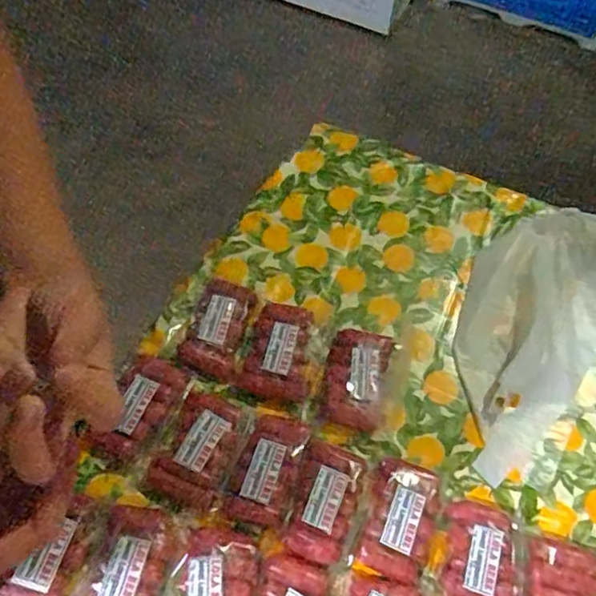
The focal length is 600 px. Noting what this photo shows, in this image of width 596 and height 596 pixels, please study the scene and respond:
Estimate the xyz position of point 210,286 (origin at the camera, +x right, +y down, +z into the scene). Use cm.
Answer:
(-12.4, -1.6, 84.6)

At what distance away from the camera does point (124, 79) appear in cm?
95.6

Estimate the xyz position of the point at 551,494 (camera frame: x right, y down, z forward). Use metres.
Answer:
(0.313, 0.243, 0.740)

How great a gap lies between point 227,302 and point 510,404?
0.397 m

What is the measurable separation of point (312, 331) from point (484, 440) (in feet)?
0.859

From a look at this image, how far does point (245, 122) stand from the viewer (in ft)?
3.228

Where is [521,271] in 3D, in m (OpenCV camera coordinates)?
(0.324, -0.039, 0.866)

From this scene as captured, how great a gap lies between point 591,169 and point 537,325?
2.558 ft

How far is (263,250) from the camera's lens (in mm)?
885

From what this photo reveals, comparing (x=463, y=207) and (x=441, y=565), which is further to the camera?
(x=463, y=207)

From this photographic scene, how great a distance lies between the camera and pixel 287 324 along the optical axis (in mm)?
799

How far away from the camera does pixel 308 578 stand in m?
0.669

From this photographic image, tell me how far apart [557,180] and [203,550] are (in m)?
1.252

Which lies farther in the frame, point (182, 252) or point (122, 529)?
point (182, 252)

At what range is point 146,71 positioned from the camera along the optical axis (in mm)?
963

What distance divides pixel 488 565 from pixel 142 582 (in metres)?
0.384

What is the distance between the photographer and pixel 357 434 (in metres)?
0.758

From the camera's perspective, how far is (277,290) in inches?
33.76

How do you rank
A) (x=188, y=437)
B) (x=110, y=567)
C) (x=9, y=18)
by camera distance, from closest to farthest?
(x=110, y=567), (x=188, y=437), (x=9, y=18)

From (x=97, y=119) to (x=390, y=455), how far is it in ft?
2.194

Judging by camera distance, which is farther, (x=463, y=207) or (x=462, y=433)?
(x=463, y=207)

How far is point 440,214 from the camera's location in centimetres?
90.9

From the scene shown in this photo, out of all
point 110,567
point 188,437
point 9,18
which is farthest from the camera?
point 9,18
